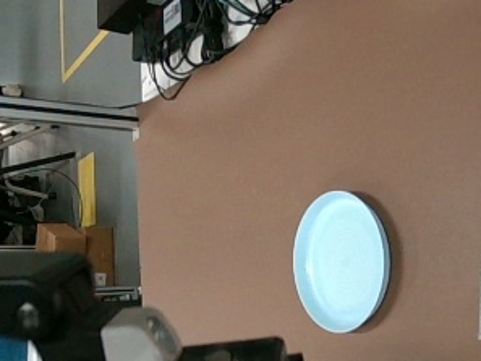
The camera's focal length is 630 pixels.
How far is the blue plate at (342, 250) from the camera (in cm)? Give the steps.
Real size ≈ 18.4 cm
Edge pixels: (341, 191), (341, 332)
Size in the image = 332 - 191 = 141 px
Depth = focal length × real size / size in the image = 630 × 18.4 / 141 = 82.2 cm
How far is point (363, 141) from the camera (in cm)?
80.6
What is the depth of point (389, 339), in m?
0.771
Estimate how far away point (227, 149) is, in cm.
108.9
